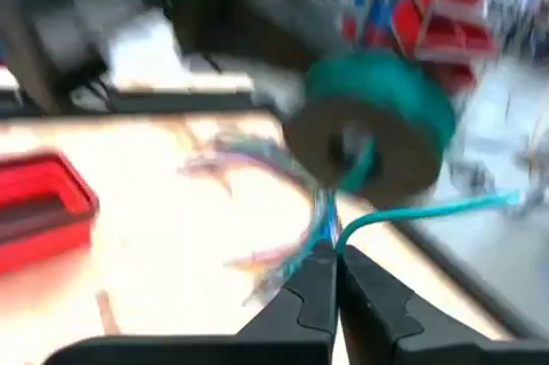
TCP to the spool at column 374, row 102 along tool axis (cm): 3.8
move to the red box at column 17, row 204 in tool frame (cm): left by 29.9; down by 8.4; forward by 24.6
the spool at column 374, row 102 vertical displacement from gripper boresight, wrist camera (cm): up by 4.1
